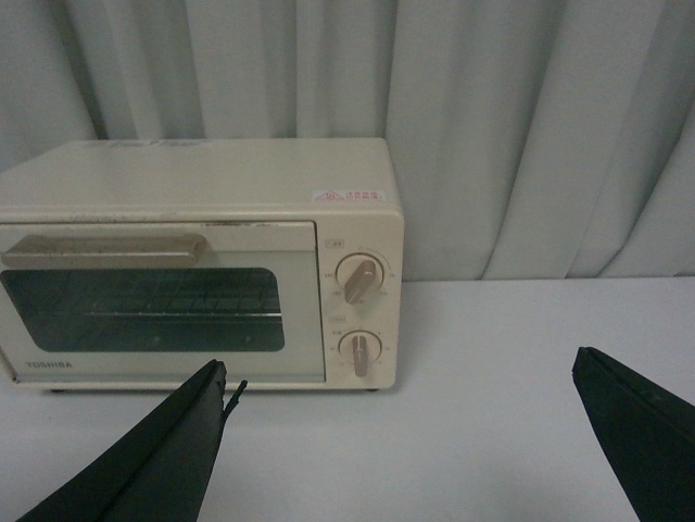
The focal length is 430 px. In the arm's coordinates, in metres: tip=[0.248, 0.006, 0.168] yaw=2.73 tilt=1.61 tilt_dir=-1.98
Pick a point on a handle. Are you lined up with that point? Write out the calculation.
Handle: at (39, 252)
Going straight down, the gripper lands: below the image
Error right in the image ≈ -0.217 m
Error up in the image ≈ 0.180 m
Image right, in the arm's axes = (cos(yaw), sin(yaw)) = (cos(2.73), sin(2.73)) = (-0.916, 0.400)
Image up, in the arm's axes = (-sin(yaw), cos(yaw)) = (-0.400, -0.916)
Move = error right × image right + error up × image up = -0.217 × (-0.916, 0.400) + 0.180 × (-0.400, -0.916) = (0.127, -0.252) m
New position = tip + move = (0.248, 0.006) + (0.127, -0.252) = (0.375, -0.246) m
Distance to move = √(0.127² + (-0.252)²) = 0.282 m
Lined up (within 0.02 m)? 0.282 ≥ 0.02, so no
